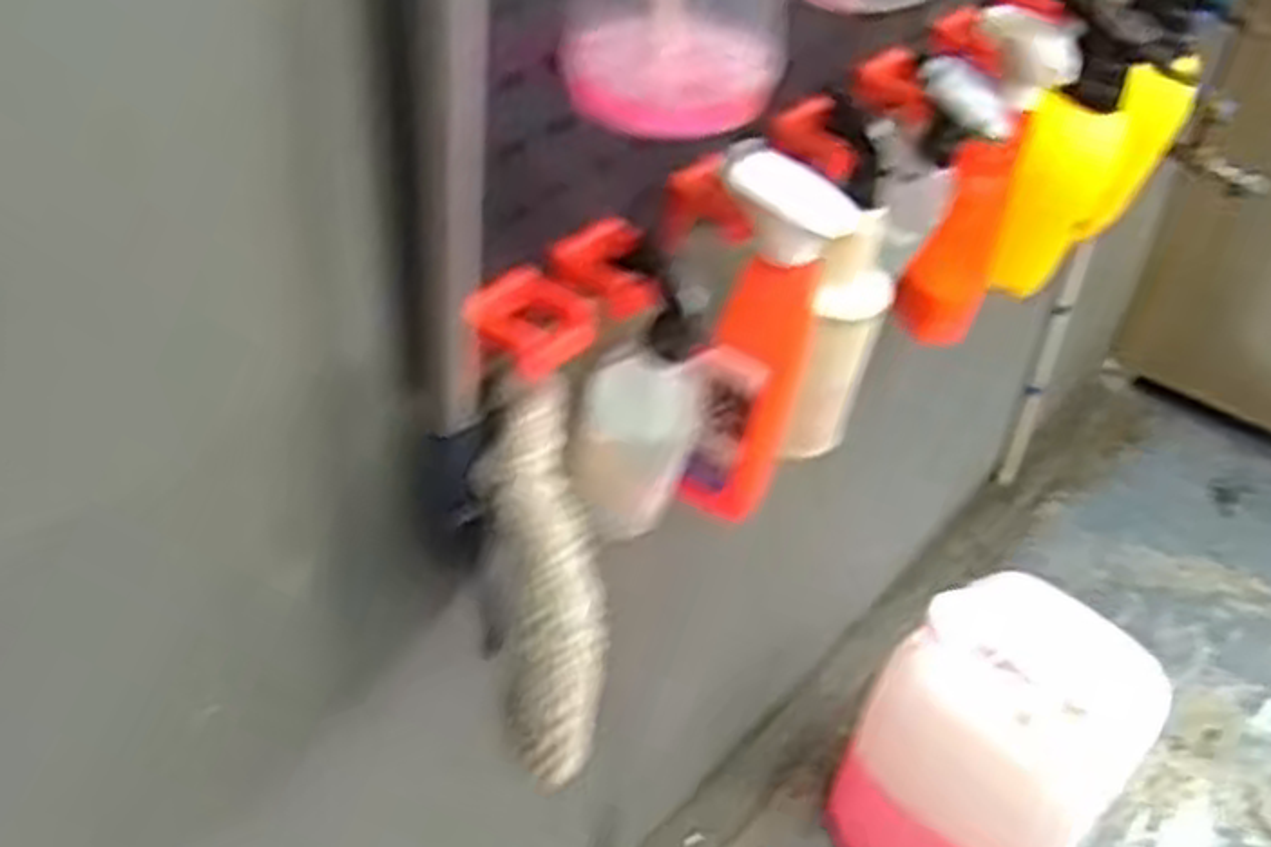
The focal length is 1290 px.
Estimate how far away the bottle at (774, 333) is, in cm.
90.8
